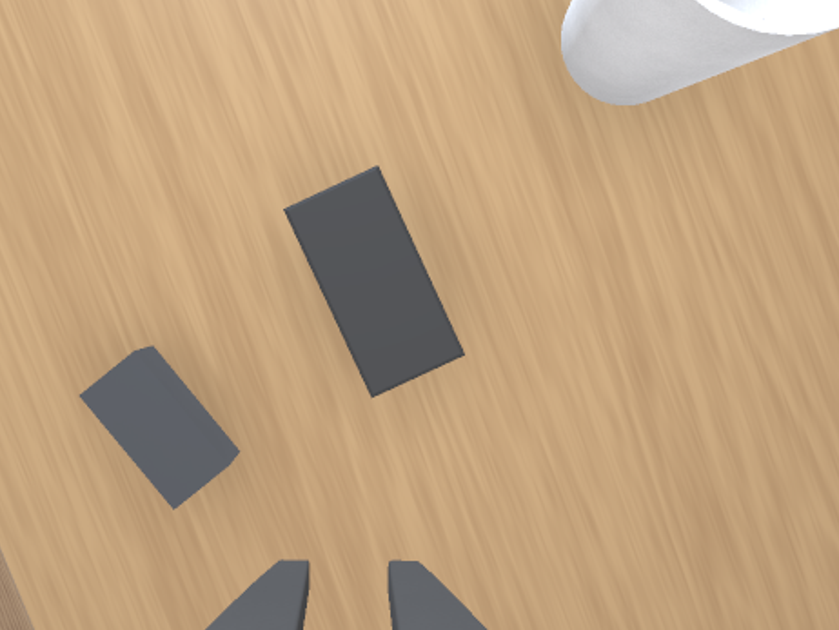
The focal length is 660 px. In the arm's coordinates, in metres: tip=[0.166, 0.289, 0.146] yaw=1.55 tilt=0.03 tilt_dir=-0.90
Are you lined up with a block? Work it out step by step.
Block: pixel (375, 282)
Spot straight below the gripper: (359, 440)
Offset right in the picture ≈ 0.005 m
Offset up in the picture ≈ 0.060 m
Picture right, in the arm's axes = (cos(yaw), sin(yaw)) = (cos(1.55), sin(1.55)) = (0.021, 1.000)
Picture up, in the arm's axes = (-sin(yaw), cos(yaw)) = (-1.000, 0.021)
Move = offset right · picture right + offset up · picture up = 0.005 · (0.021, 1.000) + 0.060 · (-1.000, 0.021) = (-0.060, 0.006) m
Goal = tip + move = (0.166, 0.289) + (-0.060, 0.006) = (0.106, 0.295) m
Length of the move = √((-0.060)² + 0.006²) = 0.060 m
Lined up (within 0.02 m)? 0.060 ≥ 0.02, so no
